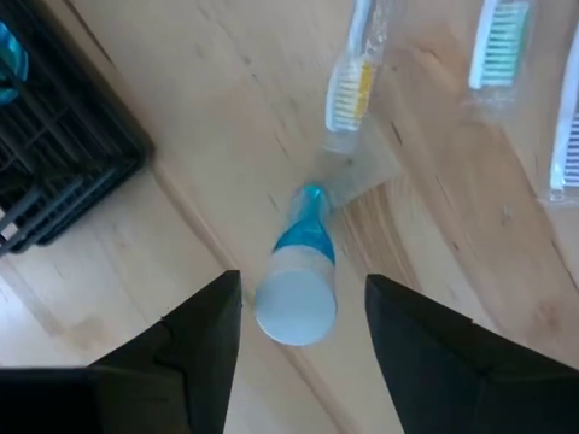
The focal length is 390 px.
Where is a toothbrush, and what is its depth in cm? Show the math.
Pixel: (499, 40)
Edges: (476, 41), (523, 49)
Apparent size = √((523 - 476)² + (49 - 41)²) = 48 px
Physical size ≈ 1.8 cm
Distance from the camera = focal length · physical size / apparent size = 390 · 1.8 / 48 = 14.6 cm
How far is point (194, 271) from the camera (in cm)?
20.5
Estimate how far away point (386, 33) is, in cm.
16.1
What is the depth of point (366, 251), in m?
0.189
